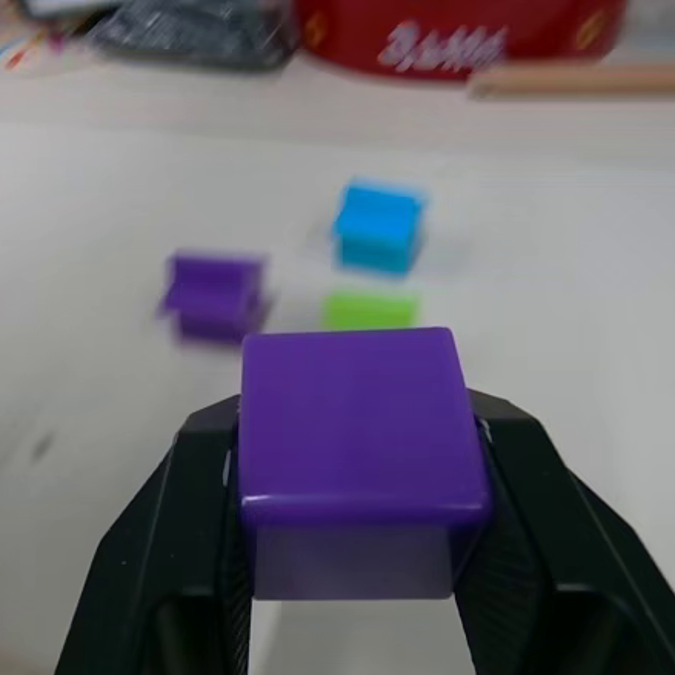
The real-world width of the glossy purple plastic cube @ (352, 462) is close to 2.9 cm.
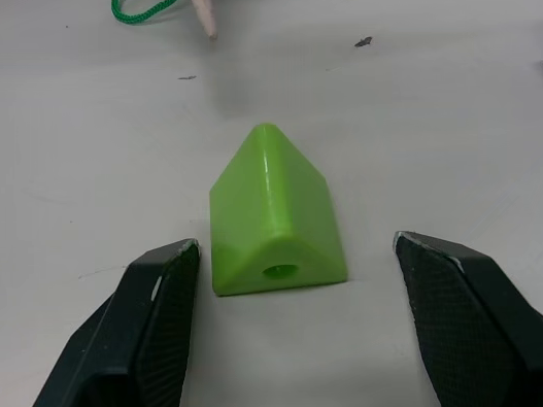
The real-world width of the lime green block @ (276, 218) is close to 3.2 cm.
